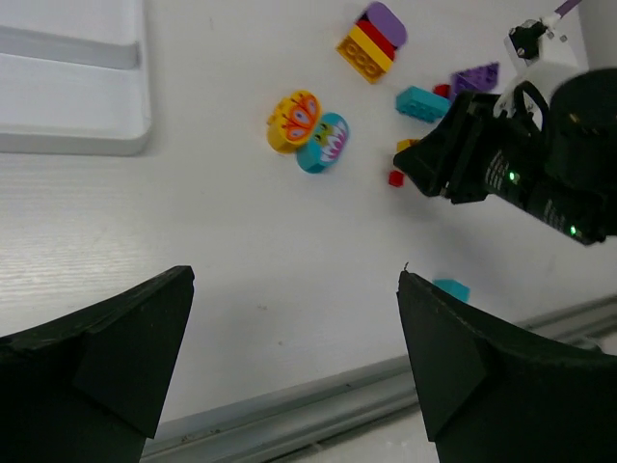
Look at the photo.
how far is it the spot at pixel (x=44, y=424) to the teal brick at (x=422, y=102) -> Measured in 3D, the distance from the spot at pixel (x=44, y=424) to the teal brick at (x=422, y=102) is 480 millimetres.
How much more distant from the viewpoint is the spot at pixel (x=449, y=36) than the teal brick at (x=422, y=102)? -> The depth gap between the teal brick at (x=422, y=102) and the farther spot at pixel (x=449, y=36) is 85 millimetres.
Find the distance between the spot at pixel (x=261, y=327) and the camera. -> Seen from the camera, the spot at pixel (x=261, y=327) lies at a depth of 371 millimetres.
